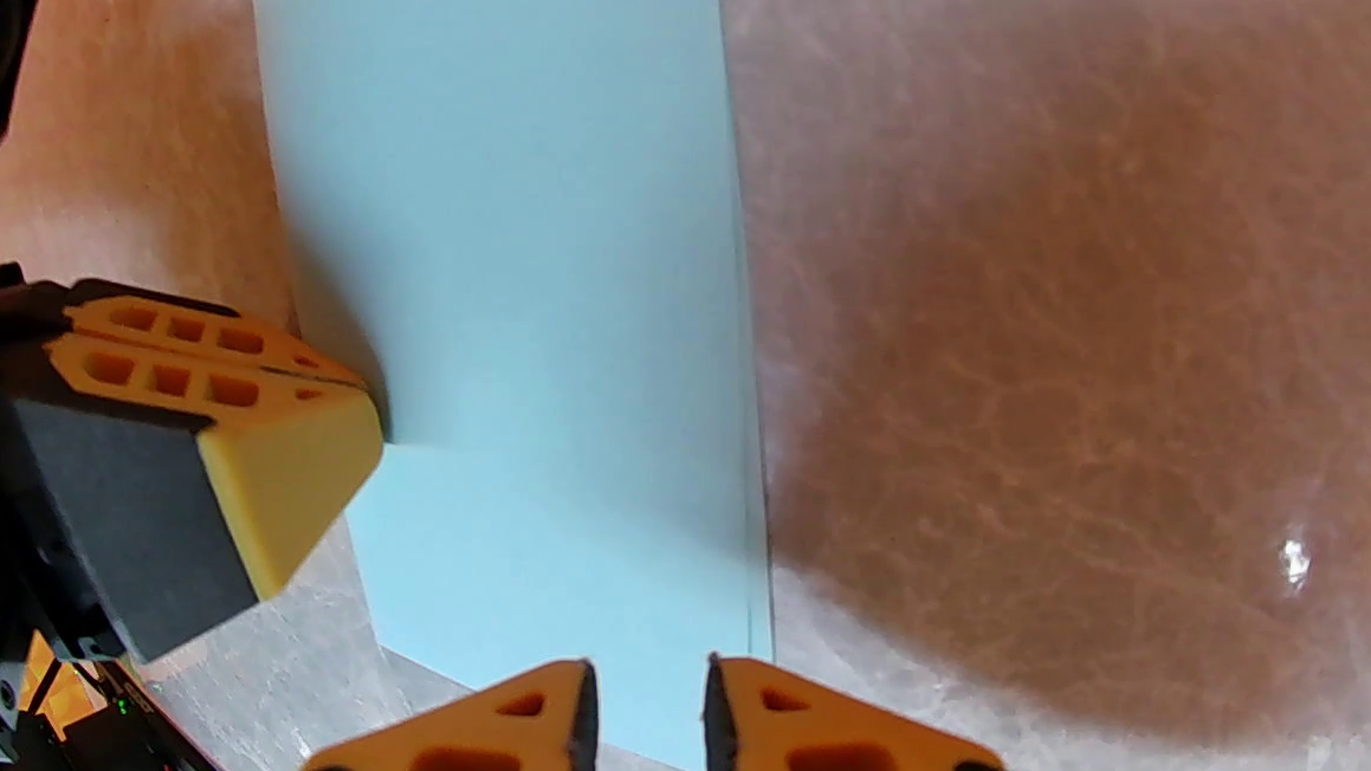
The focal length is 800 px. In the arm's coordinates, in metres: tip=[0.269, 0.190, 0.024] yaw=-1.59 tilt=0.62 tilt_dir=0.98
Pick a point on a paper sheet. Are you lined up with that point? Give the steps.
Paper sheet: pixel (495, 77)
Going straight down, the gripper lands at: (727, 582)
Offset right in the image ≈ -0.038 m
Offset up in the image ≈ 0.073 m
Image right, in the arm's axes = (cos(yaw), sin(yaw)) = (cos(-1.59), sin(-1.59)) = (-0.019, -1.000)
Image up, in the arm's axes = (-sin(yaw), cos(yaw)) = (1.000, -0.019)
Move = offset right × image right + offset up × image up = -0.038 × (-0.019, -1.000) + 0.073 × (1.000, -0.019) = (0.074, 0.037) m
New position = tip + move = (0.269, 0.190) + (0.074, 0.037) = (0.343, 0.227) m
Length of the move = √(0.074² + 0.037²) = 0.083 m
Lined up (within 0.02 m)? 0.083 ≥ 0.02, so no
